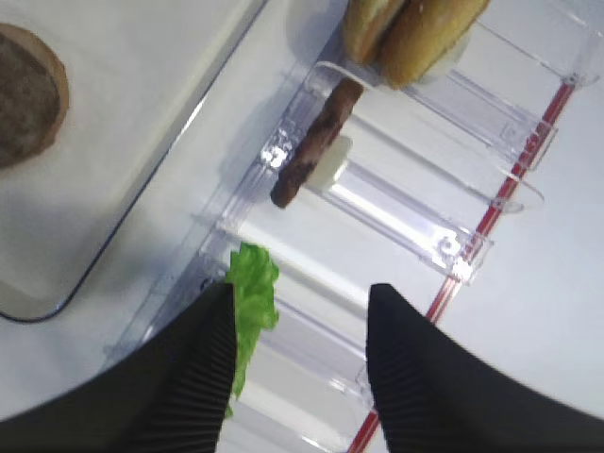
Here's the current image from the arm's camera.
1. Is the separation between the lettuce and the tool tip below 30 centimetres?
yes
